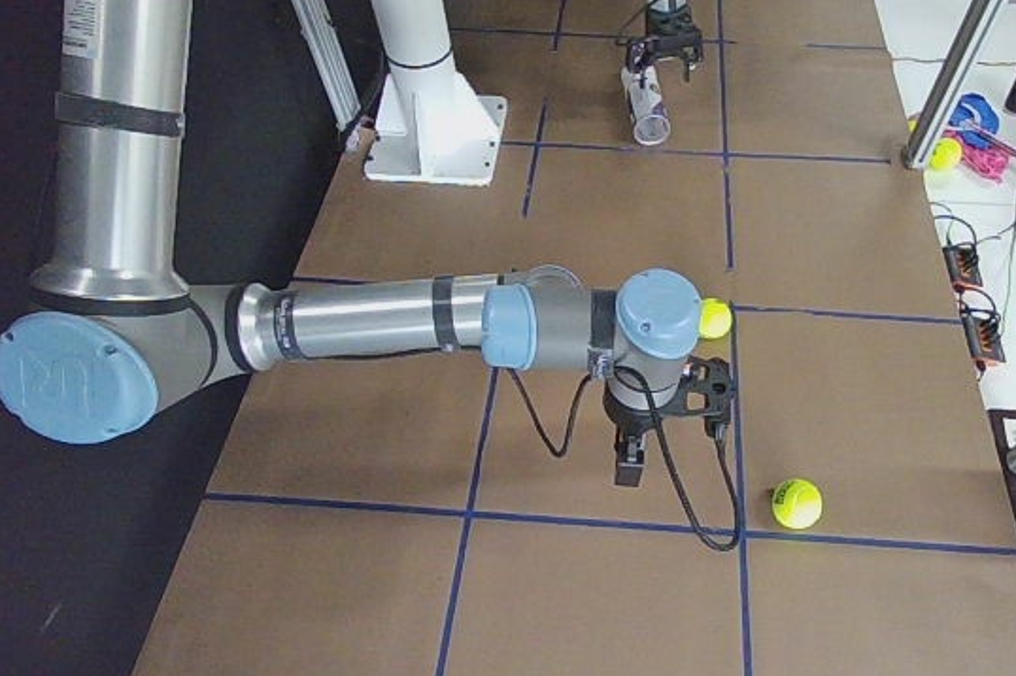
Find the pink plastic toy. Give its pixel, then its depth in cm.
(979, 157), 157.3 cm
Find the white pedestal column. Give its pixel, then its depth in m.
(429, 127), 1.369 m
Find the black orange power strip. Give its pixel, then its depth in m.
(984, 337), 1.281 m
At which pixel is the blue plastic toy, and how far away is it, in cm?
(975, 110), 168.4 cm
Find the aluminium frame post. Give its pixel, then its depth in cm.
(992, 4), 113.6 cm
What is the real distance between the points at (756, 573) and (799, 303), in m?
0.491
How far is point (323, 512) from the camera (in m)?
1.023
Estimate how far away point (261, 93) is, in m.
1.275
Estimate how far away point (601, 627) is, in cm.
93.2
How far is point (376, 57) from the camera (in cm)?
132.0
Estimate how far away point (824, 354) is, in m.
1.180
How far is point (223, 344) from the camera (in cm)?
70.6
